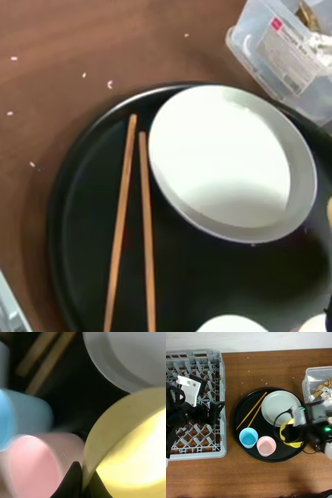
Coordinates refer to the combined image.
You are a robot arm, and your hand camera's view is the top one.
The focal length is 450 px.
Before I do anything, I need to know how wide the plate at (x=231, y=159) is. [inches] Number only. 7.4
The plate at (x=231, y=159) — depth in inches? Number only. 19.6
